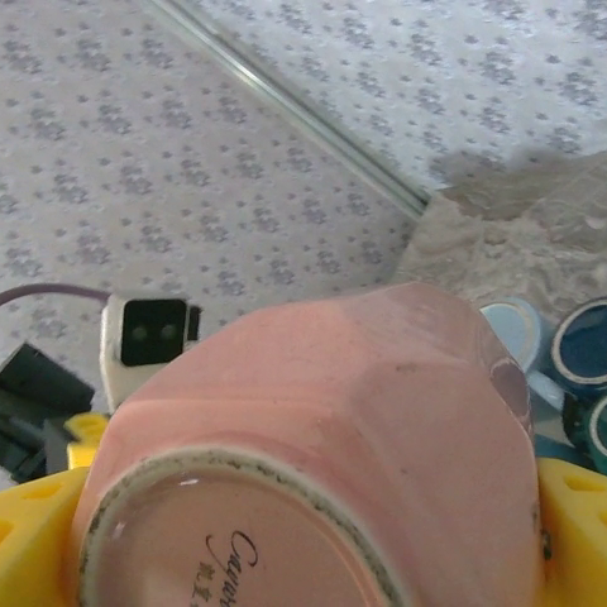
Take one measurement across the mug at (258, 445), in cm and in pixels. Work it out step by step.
True size ≈ 7.0 cm
Opposite edges: (99, 445), (531, 445)
Apparent size = 531 - 99 = 432 px
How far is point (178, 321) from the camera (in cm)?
30.1
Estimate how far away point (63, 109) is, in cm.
65.9
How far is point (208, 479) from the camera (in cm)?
6.7
